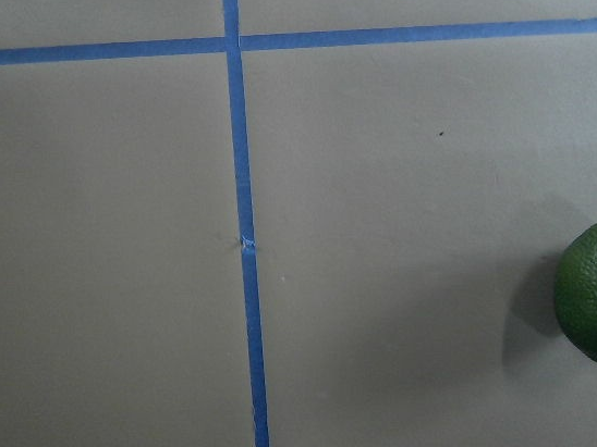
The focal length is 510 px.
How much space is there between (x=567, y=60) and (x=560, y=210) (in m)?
0.10

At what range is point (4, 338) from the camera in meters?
0.34

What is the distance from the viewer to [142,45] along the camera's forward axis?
1.074 ft

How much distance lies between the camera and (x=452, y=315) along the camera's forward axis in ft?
1.17

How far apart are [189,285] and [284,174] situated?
0.10 metres

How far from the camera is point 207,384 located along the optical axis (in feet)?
1.15

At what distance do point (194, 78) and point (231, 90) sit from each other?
0.083ft

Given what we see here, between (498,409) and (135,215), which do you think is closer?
(135,215)

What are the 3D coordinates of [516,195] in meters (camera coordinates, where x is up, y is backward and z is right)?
(0.020, -0.350, 0.150)

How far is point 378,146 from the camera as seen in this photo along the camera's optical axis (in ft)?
1.12

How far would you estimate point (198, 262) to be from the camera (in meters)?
0.34

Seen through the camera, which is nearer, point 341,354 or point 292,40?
point 292,40

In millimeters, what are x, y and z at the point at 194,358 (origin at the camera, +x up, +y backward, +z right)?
(-93, -349, -71)

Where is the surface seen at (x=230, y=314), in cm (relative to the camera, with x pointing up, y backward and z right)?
(-6.3, -34.8, -4.7)

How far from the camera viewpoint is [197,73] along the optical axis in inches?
13.03

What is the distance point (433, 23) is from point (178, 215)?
21.3 centimetres

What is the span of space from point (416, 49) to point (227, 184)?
0.510 ft

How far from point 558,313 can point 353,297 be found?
0.13 m

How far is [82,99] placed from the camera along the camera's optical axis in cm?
32.9

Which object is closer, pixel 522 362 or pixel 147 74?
pixel 147 74

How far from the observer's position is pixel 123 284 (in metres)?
0.34
